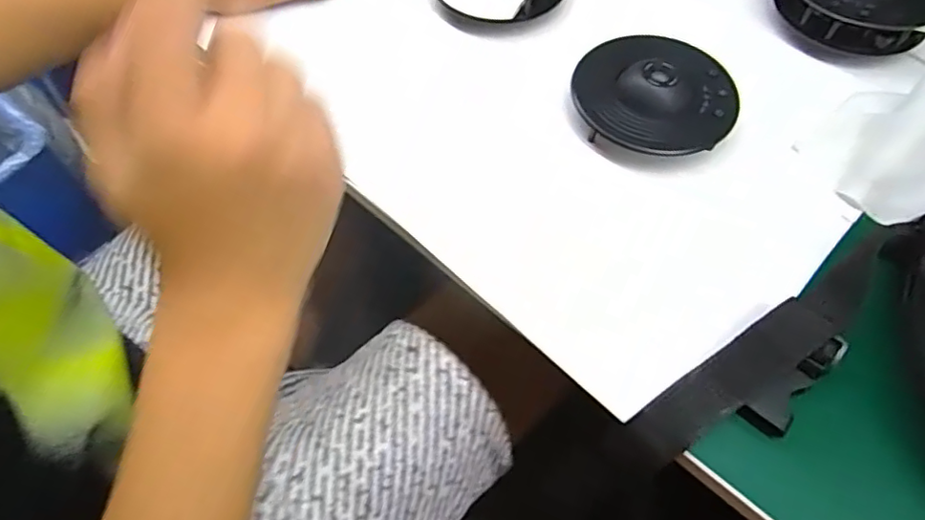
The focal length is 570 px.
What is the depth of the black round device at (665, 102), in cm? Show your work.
Opposite edges: (570, 93), (738, 94)
Actual span ≈ 10.2 cm
Span in the image = √((738 - 570)² + (94 - 93)²) = 168 px
Depth = focal length × actual span / span in the image = 570 × 10.2 / 168 = 34.6 cm
